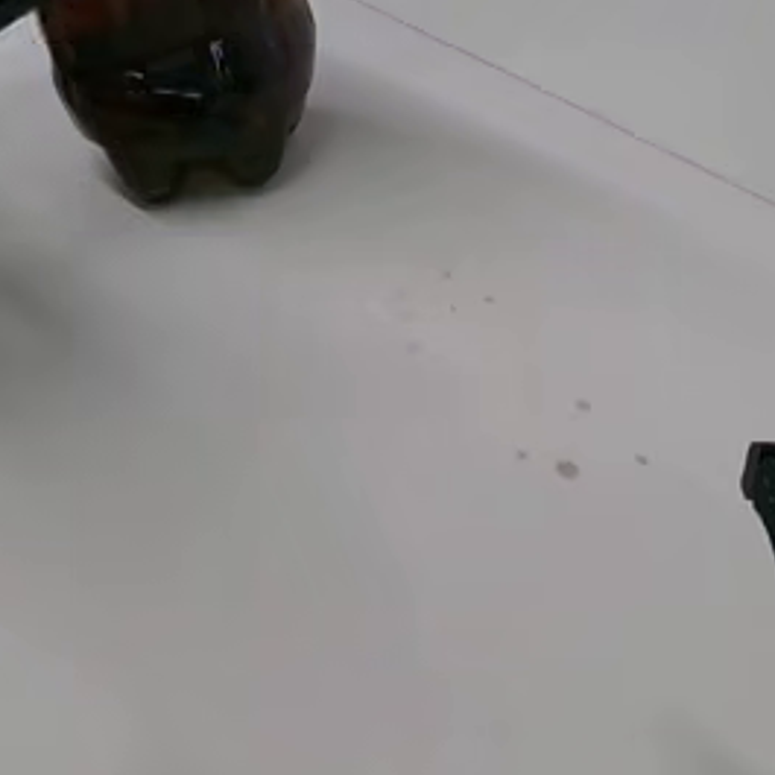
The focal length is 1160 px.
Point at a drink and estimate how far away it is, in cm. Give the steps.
Location: (179, 48)
Edge pixels: (45, 25), (308, 13)
Apparent size = √((308 − 45)² + (25 − 13)²) = 263 px
Real size ≈ 6.6 cm
Distance = focal length × real size ÷ apparent size = 1160 × 6.6 ÷ 263 = 29.1 cm
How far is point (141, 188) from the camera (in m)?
0.31
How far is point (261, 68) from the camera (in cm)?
29.2
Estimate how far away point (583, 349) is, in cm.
26.2
